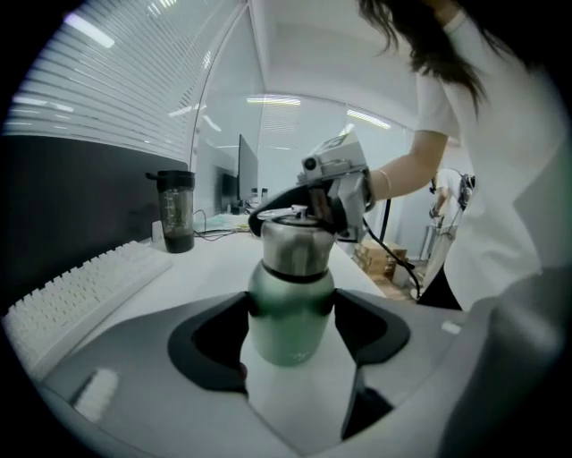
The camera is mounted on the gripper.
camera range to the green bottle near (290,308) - 8.8 centimetres
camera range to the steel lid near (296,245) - 8.6 centimetres
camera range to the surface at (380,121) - 152.6 centimetres
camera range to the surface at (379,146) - 162.8 centimetres
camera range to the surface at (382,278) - 140.1 centimetres
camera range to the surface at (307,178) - 17.9 centimetres
